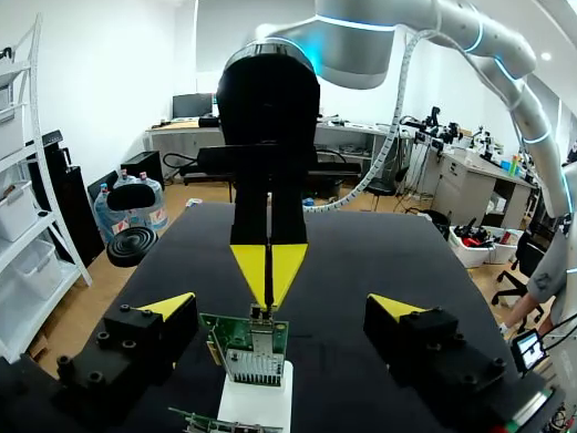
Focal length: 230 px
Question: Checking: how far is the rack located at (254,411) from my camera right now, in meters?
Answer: 0.189 m

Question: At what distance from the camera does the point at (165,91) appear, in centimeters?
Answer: 244.0 cm

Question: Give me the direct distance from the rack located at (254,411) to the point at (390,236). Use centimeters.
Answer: 45.8 cm

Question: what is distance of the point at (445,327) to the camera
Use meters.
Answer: 0.064 m

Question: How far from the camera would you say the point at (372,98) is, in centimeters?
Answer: 248.8 cm

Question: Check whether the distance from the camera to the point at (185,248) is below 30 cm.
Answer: No

